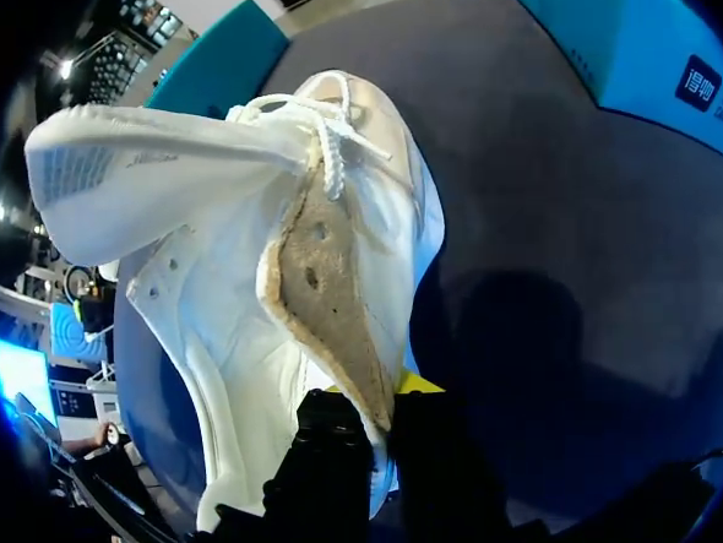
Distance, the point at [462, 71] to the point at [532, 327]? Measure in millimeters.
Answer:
216 mm
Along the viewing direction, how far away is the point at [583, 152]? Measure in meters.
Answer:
0.11 m
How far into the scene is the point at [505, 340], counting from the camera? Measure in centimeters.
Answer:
12 cm
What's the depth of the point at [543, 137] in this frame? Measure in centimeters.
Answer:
13 cm
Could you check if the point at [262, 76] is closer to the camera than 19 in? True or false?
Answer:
true
